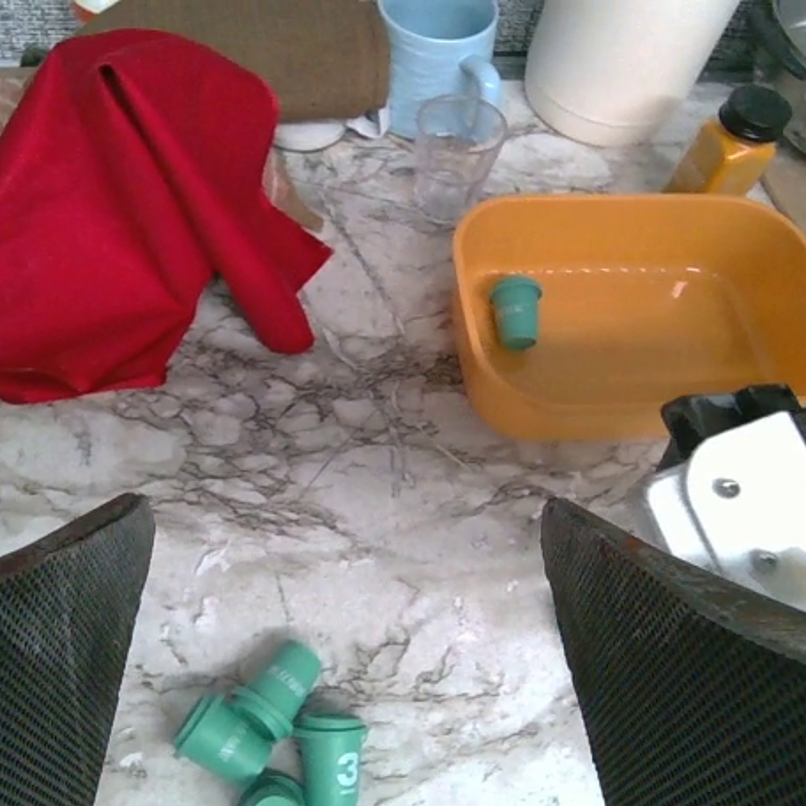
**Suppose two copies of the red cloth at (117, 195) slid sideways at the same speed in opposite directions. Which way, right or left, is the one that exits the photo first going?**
Left

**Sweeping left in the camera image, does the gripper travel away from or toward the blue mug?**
Away from

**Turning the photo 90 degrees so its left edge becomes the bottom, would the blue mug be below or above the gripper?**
Above

